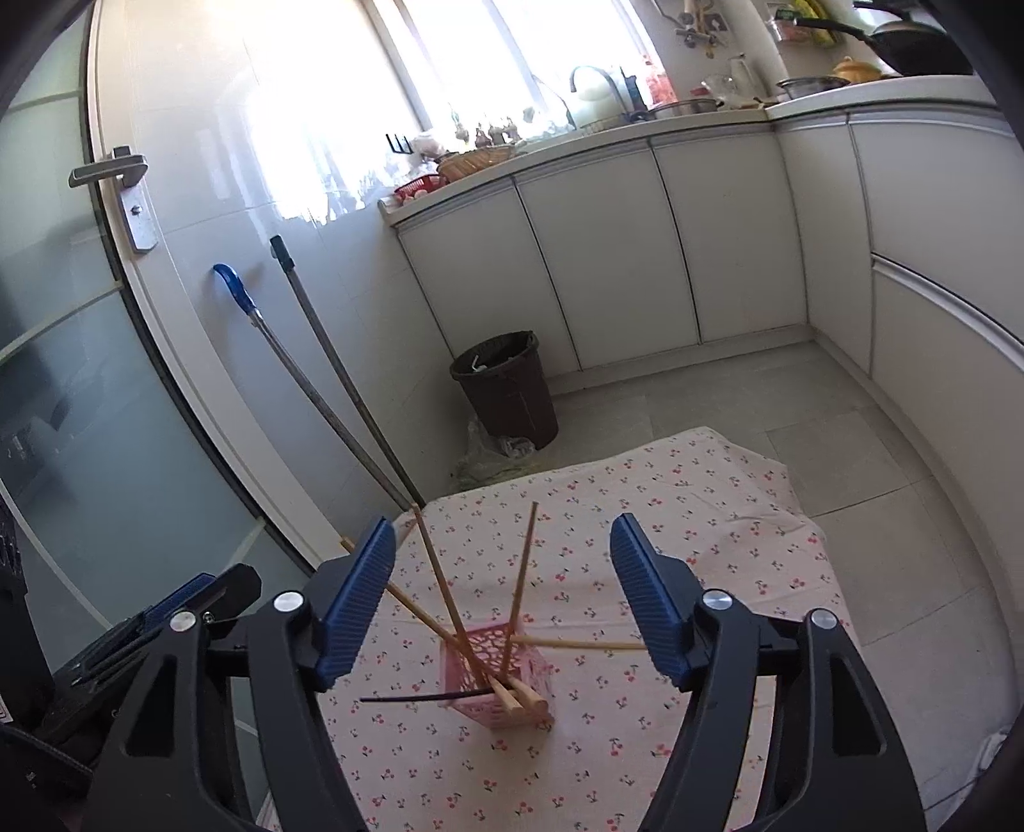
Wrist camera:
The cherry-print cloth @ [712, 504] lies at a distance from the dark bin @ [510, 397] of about 26.6 inches.
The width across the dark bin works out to 8.4 inches.
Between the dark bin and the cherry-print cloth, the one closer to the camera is the cherry-print cloth.
